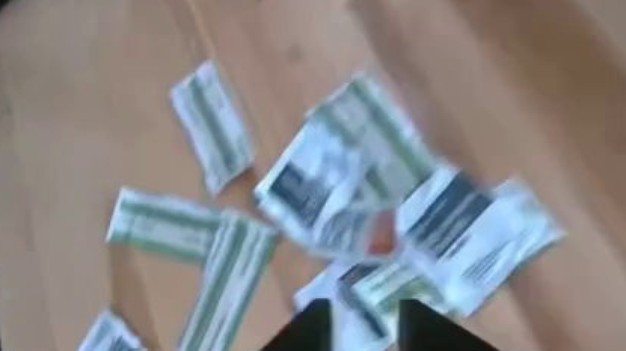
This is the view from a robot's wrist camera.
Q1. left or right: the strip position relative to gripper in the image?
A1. left

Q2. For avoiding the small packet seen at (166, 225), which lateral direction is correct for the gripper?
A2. right

